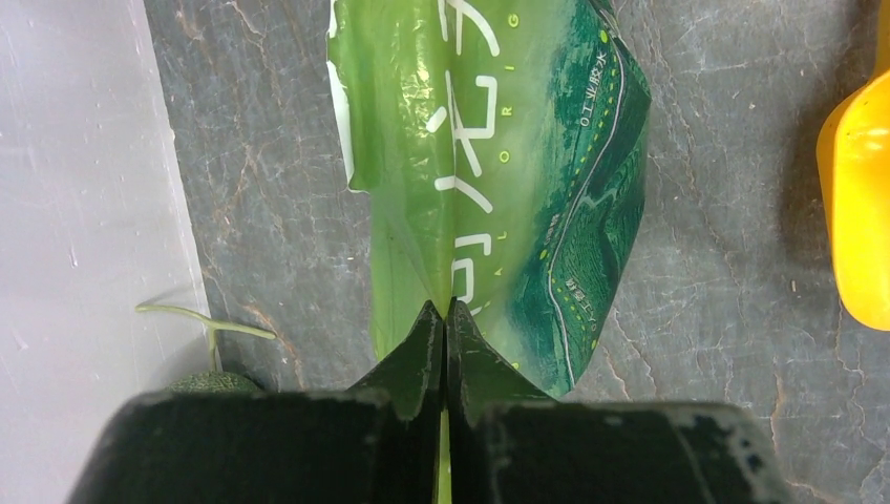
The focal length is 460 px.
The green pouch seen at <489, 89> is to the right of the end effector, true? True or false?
True
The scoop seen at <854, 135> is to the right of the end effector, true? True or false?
True
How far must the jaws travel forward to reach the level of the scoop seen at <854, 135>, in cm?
Looks like 10.3 cm.
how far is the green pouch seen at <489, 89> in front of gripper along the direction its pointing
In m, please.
0.050 m from the fingertips.
